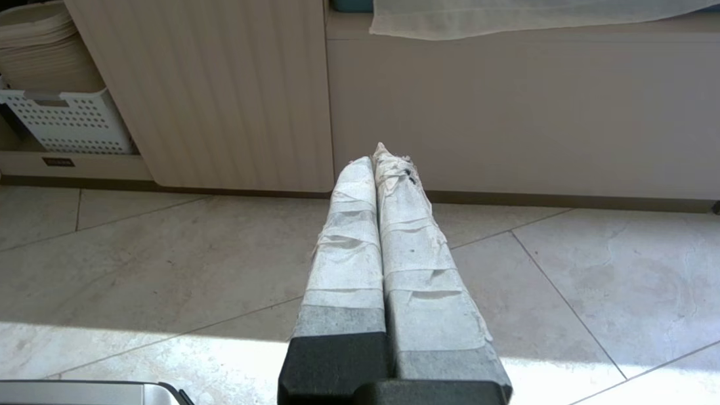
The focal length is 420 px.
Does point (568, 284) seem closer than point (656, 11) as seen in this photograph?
No

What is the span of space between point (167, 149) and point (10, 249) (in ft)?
1.391

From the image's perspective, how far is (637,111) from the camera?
0.750 metres

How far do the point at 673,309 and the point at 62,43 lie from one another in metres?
1.236

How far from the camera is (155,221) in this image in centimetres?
92.8

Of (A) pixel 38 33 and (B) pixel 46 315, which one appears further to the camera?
(B) pixel 46 315

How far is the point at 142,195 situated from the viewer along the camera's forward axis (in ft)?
3.214

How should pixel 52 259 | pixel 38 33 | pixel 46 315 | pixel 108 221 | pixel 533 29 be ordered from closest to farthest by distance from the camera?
pixel 533 29 → pixel 38 33 → pixel 46 315 → pixel 52 259 → pixel 108 221

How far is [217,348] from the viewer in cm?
73.5

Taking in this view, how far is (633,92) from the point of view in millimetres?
723

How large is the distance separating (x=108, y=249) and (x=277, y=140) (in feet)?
1.462

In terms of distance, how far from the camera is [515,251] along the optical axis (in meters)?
0.870

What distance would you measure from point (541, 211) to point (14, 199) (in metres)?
1.235

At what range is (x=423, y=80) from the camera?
28.13 inches

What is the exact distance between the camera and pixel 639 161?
32.97 inches

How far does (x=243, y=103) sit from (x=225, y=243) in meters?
0.309

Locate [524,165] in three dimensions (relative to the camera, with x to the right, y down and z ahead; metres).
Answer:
(0.329, -0.076, 0.856)

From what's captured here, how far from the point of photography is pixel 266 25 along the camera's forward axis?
634 mm

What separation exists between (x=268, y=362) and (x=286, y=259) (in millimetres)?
210

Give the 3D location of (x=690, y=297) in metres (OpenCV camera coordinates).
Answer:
(0.620, 0.178, 0.814)

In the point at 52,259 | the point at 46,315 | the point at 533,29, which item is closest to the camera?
the point at 533,29

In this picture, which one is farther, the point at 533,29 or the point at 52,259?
the point at 52,259

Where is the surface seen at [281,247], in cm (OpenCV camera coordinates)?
(-16.4, 9.4, 87.7)
